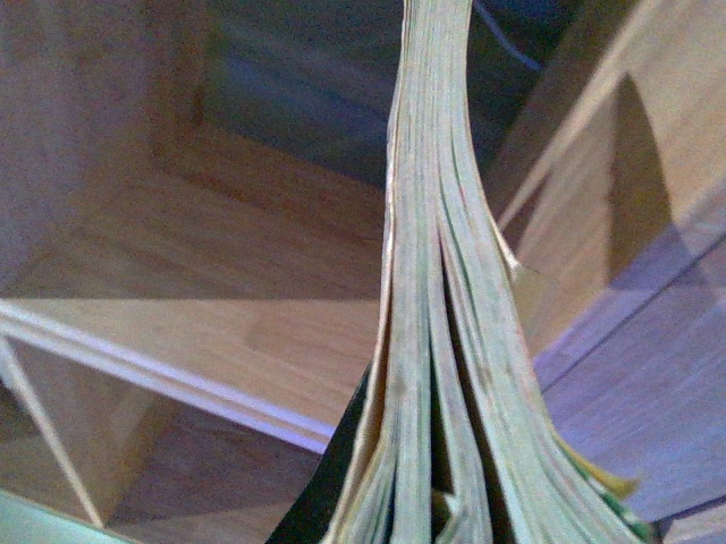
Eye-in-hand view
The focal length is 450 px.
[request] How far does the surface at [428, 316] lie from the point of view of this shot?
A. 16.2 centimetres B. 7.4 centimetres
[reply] B.
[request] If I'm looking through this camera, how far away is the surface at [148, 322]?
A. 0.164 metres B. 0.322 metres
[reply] B.
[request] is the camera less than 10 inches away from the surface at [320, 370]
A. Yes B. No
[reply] B.
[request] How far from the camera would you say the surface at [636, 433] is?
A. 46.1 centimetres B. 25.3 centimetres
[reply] B.
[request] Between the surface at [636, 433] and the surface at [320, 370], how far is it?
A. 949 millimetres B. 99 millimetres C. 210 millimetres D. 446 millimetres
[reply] C.
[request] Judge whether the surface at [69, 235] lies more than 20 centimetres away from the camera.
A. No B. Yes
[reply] B.
